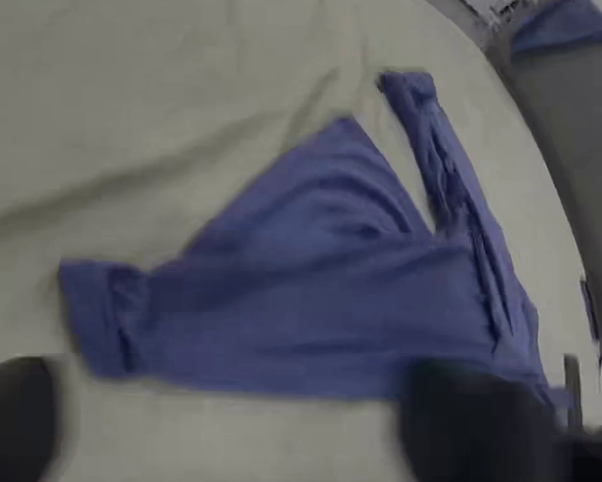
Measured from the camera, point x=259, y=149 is 31.1 cm away.
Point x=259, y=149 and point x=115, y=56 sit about 15.4 cm from each other.
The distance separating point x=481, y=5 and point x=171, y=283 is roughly 882.2 cm.
